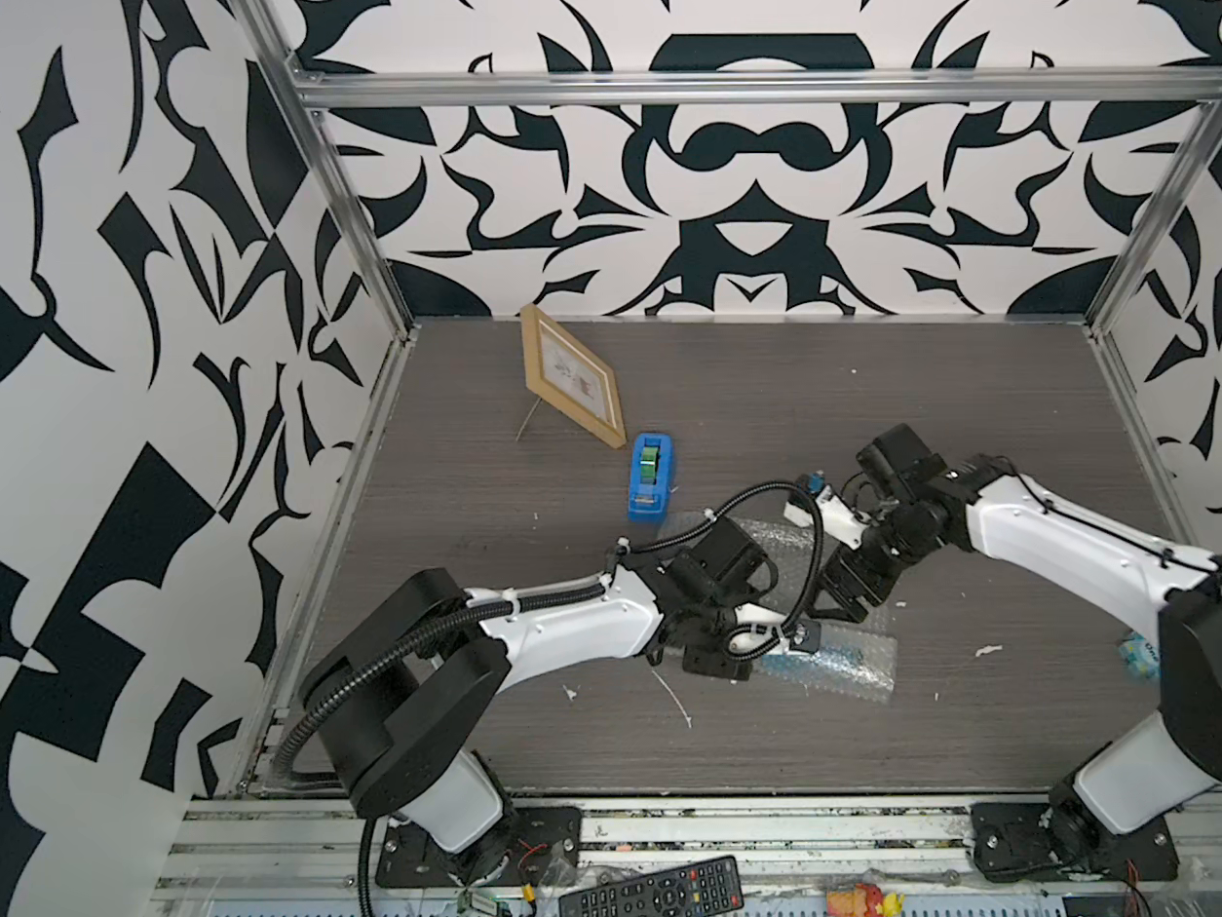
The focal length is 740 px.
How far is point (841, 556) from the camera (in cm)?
75.7
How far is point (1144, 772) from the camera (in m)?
0.573
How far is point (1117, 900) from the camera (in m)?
0.727
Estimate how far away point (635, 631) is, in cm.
60.4
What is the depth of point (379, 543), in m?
0.982
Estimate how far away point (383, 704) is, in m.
0.455
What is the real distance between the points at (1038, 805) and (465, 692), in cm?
64.0
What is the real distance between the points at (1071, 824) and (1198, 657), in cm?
31.1
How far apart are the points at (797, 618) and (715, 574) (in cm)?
11.3
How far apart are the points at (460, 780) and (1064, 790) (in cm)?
52.4
